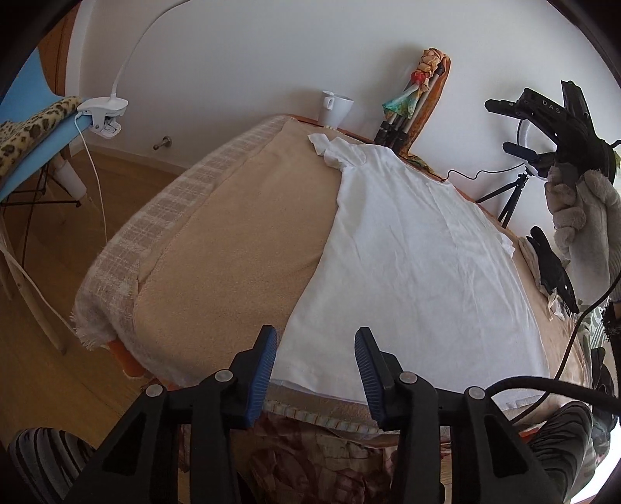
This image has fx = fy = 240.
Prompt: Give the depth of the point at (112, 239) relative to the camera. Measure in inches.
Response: The point at (112, 239) sits about 7 in away.

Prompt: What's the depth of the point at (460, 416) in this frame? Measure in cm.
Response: I'd say 5 cm.

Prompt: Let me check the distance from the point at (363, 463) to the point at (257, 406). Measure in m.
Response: My estimate is 0.53 m.

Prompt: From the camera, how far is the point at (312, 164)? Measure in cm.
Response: Depth: 35 cm.

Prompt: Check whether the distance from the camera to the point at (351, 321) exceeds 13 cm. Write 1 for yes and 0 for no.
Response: 1

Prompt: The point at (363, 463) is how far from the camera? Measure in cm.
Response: The point at (363, 463) sits about 40 cm away.

